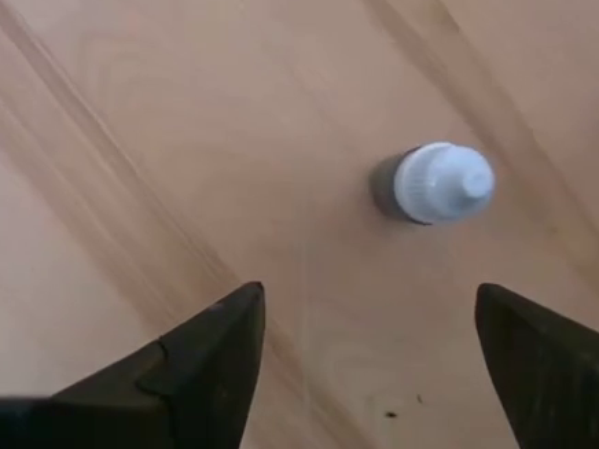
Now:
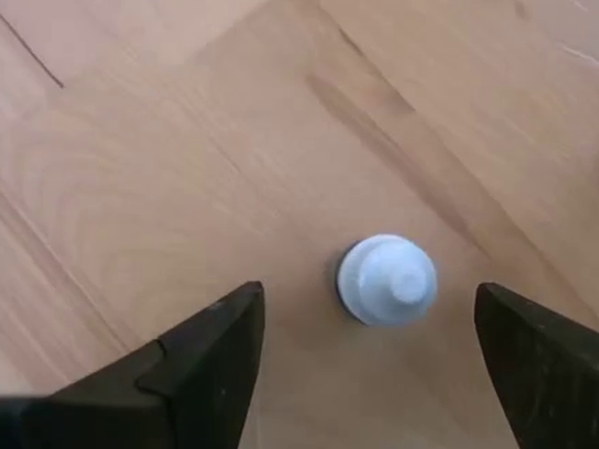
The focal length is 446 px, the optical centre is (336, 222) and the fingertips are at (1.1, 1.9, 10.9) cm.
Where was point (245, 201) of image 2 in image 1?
[294, 106]
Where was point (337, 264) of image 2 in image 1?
[392, 167]
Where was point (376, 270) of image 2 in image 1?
[448, 169]
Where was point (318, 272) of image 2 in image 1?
[362, 176]
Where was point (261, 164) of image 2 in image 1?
[311, 72]
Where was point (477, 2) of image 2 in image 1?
out of view
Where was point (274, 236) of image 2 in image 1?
[321, 141]
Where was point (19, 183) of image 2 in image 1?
[80, 72]
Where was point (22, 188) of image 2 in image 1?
[83, 78]
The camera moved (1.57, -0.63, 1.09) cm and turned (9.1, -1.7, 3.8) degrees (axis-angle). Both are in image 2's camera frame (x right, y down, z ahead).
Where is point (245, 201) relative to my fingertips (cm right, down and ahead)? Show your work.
Same point in image 1: (294, 106)
Lens distortion: small
Corrected for the turn = (294, 106) rotated by (-9.1, 1.7, -3.8) degrees = (303, 182)
Parallax in x = 303 - 245 = 58 px
Pixels from centre = 303 - 336 = -33 px
Depth = (focal length × move right - pixels from centre × move ahead) / parallax = (446 × 1.57 - (-33) × 1.09) / 58 = (700.22 - (-35.97)) / 58 = 736.19 / 58 = 12.7 cm
Right of the camera = (x - centre x) × depth / focal length = (245 - 336) × 12.7 / 446 = -2.6 cm
Down from the camera = (y - centre y) × depth / focal length = (201 - 222) × 12.7 / 446 = -0.6 cm
Offset = (right, down, depth) - fingertips = (-2.6, -0.6, 12.7) - (1.1, 1.9, 10.9) = (-3.7, -2.5, 1.8) cm
Would the fingertips close on that exact spot? no
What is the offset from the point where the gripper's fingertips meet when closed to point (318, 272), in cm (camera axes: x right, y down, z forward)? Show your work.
Same point in image 1: (362, 176)
Lens distortion: small
Corrected for the turn = (362, 176) rotated by (-9.1, 1.7, -3.8) degrees = (374, 245)
Parallax in x = 374 - 318 = 56 px
Pixels from centre = 374 - 336 = 38 px
Depth = (focal length × move right - pixels from centre × move ahead) / parallax = (446 × 1.57 - 38 × 1.09) / 56 = (700.22 - 41.42) / 56 = 658.8 / 56 = 11.8 cm
Right of the camera = (x - centre x) × depth / focal length = (318 - 336) × 11.8 / 446 = -0.5 cm
Down from the camera = (y - centre y) × depth / focal length = (272 - 222) × 11.8 / 446 = 1.3 cm
Offset = (right, down, depth) - fingertips = (-0.5, 1.3, 11.8) - (1.1, 1.9, 10.9) = (-1.6, -0.6, 0.9) cm
Would the fingertips close on that exact spot? maybe
